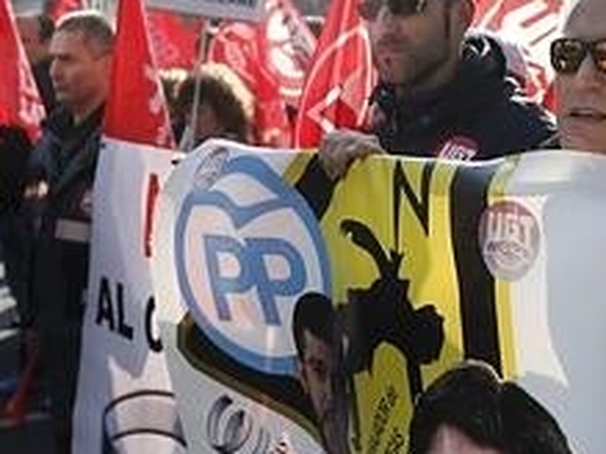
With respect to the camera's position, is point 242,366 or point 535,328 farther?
point 242,366

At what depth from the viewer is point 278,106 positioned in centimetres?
791

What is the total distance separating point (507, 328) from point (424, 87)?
1455 mm

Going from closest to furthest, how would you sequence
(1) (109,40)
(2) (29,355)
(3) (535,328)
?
(3) (535,328), (1) (109,40), (2) (29,355)

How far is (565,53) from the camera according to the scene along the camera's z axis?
214cm

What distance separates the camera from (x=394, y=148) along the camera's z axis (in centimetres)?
316

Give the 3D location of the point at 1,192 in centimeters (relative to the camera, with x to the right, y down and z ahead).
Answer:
(-181, -21, 717)

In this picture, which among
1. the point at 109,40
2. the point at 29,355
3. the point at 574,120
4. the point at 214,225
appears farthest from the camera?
the point at 29,355

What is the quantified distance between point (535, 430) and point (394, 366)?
348 millimetres

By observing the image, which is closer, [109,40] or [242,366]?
[242,366]

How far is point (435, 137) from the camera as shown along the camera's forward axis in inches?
121

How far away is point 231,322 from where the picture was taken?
2.48 meters

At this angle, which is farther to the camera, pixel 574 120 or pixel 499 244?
pixel 574 120

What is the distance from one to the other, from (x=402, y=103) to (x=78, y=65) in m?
1.59

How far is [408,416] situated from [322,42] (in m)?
2.86

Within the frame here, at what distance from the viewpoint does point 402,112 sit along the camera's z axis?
3.16m

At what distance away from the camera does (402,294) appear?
2.01 meters

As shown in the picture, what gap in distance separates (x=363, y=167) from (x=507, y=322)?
0.49 meters

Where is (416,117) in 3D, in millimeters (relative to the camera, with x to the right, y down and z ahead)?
(279, -272, 3110)

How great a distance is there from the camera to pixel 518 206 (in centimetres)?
175

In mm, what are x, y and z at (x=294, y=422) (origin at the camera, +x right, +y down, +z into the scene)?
(-17, 378, 2359)

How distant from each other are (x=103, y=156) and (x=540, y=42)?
9.07ft

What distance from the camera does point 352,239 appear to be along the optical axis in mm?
2159
